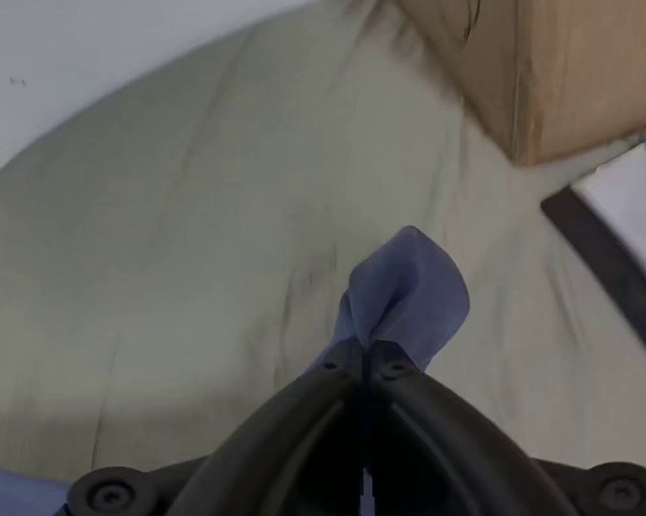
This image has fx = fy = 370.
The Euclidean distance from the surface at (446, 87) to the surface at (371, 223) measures 19.9 centimeters.
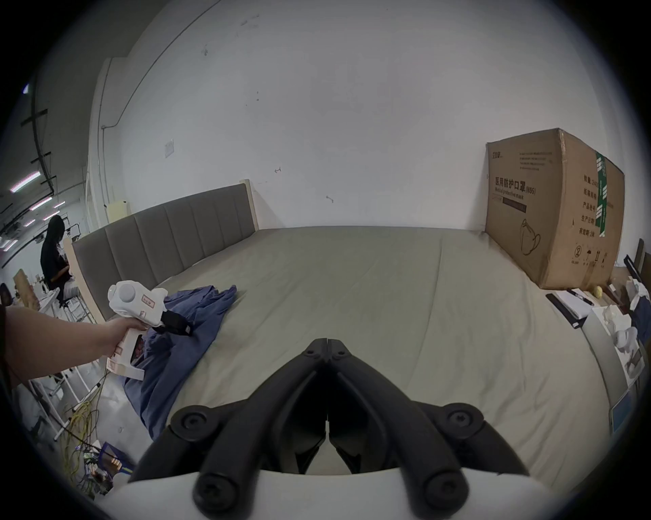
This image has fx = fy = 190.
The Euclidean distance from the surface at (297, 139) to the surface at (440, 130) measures 81.3 centimeters.
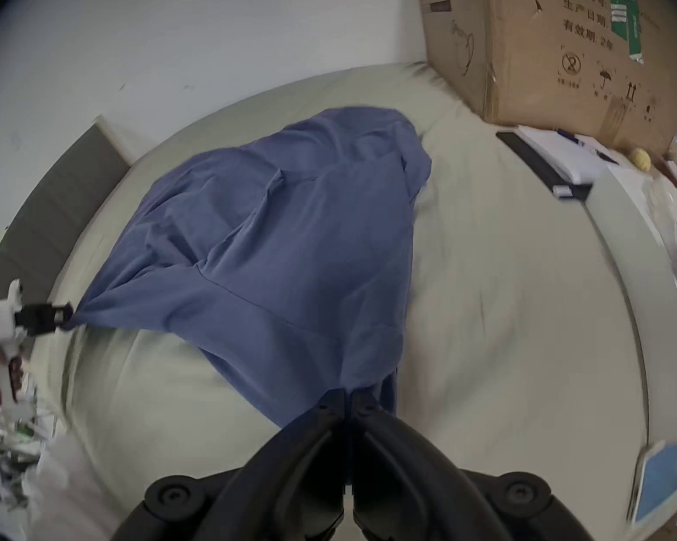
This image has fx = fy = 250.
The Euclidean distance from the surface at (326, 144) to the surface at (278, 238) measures 16.0 centimeters.
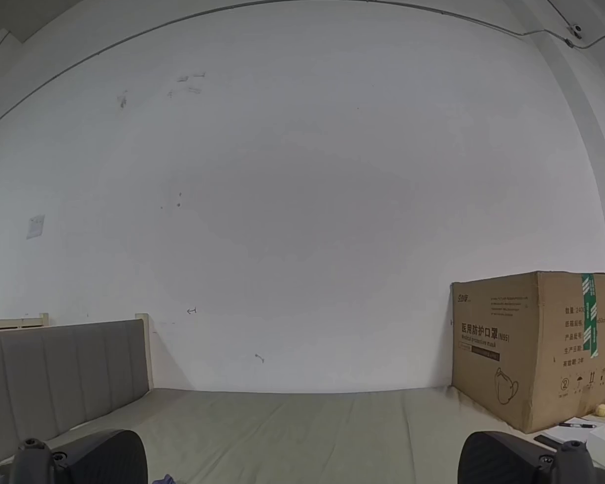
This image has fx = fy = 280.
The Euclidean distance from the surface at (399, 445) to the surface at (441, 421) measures 23.2 centimeters.
